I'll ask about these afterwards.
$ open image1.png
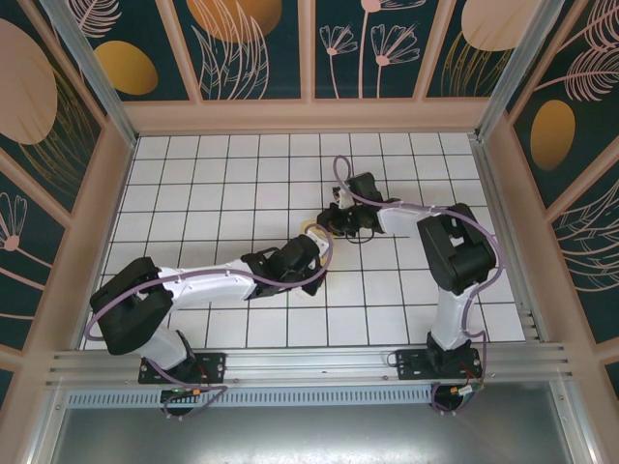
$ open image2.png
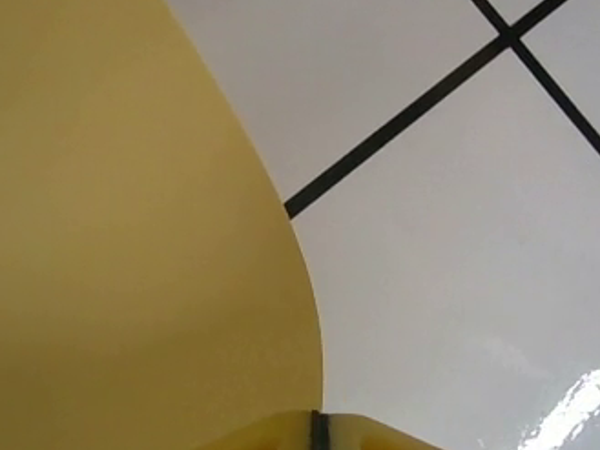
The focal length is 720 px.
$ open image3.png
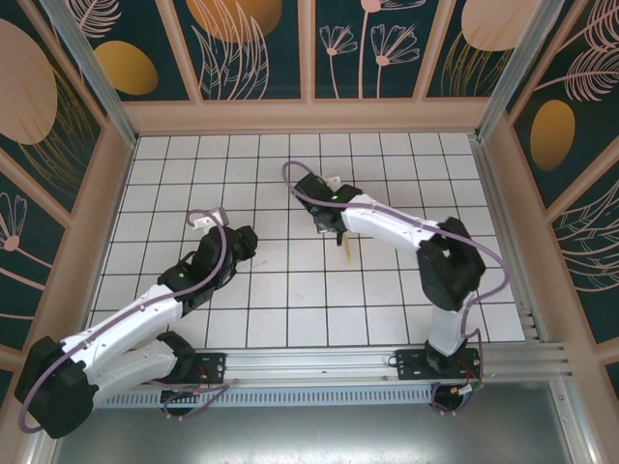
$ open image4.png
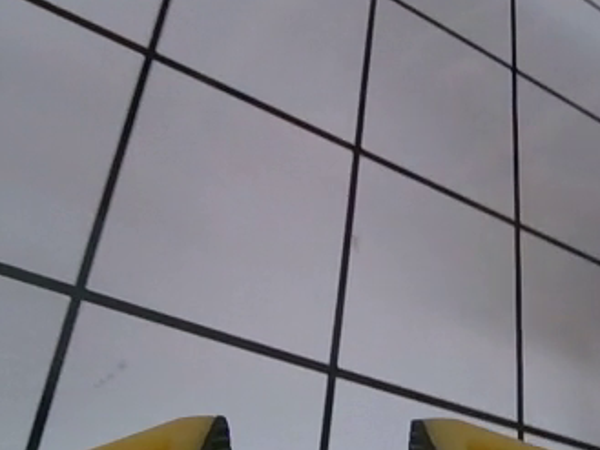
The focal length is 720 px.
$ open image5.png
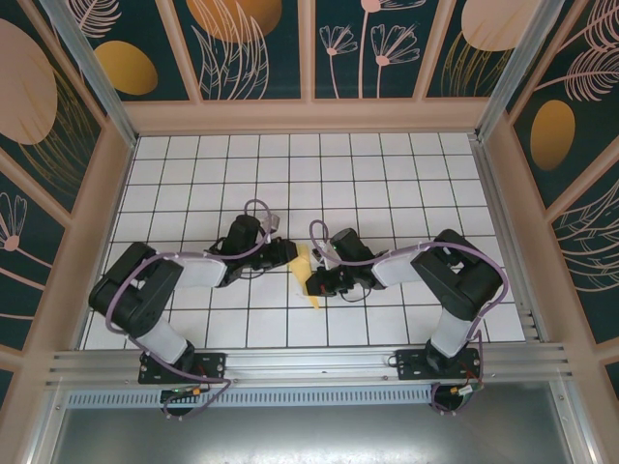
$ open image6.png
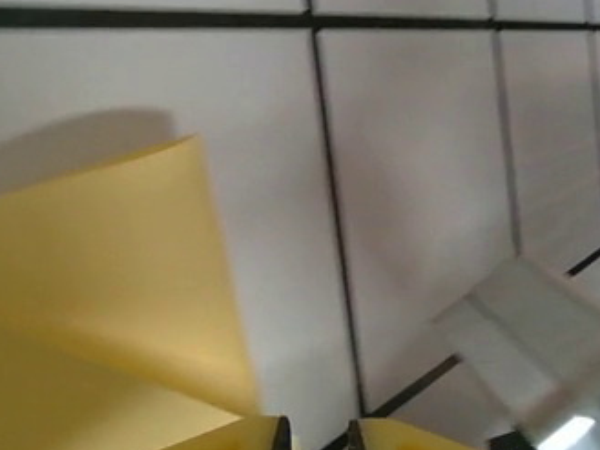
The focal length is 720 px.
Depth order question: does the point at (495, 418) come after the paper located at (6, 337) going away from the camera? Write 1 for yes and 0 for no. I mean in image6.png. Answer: 1
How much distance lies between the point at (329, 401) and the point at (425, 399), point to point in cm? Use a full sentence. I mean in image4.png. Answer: As the crow flies, the point at (329, 401) to the point at (425, 399) is 5 cm.
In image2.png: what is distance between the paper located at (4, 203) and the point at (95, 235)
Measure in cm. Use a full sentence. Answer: The distance from the paper located at (4, 203) to the point at (95, 235) is 2 cm.
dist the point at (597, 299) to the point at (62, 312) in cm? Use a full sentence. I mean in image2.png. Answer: The estimated distance from the point at (62, 312) to the point at (597, 299) is 12 cm.
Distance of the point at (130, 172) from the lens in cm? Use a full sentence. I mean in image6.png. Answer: Seen from the camera, the point at (130, 172) lies at a depth of 13 cm.
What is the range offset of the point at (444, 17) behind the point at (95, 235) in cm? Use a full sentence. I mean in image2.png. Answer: The front-to-back separation from the point at (95, 235) back to the point at (444, 17) is 3 cm.
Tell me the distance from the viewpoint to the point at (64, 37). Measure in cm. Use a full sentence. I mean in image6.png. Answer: The estimated depth of the point at (64, 37) from the camera is 12 cm.
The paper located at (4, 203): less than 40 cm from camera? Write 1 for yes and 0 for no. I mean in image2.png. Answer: 1
